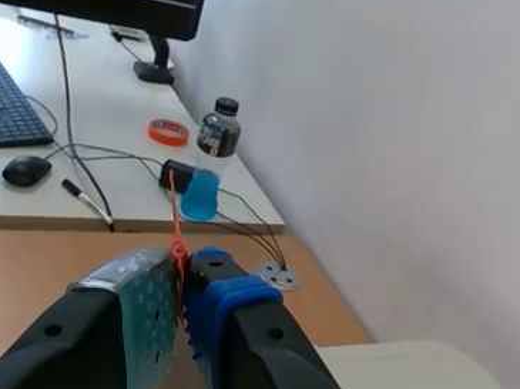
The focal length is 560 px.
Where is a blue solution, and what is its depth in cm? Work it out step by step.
Pixel: (200, 201)
Opposite edges: (198, 221), (201, 170)
Span in the image = √((201 - 198)² + (221 - 170)²) = 51 px
Real span ≈ 9.4 cm
Distance = focal length × real span / span in the image = 560 × 9.4 / 51 = 103.2 cm
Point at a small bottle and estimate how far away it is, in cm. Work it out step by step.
Pixel: (218, 138)
Opposite edges: (197, 222), (229, 99)
Span in the image = √((229 - 197)² + (222 - 99)²) = 127 px
Real span ≈ 22.8 cm
Distance = focal length × real span / span in the image = 560 × 22.8 / 127 = 100.5 cm
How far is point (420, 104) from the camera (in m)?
0.788
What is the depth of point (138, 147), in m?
1.171
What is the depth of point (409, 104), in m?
0.808
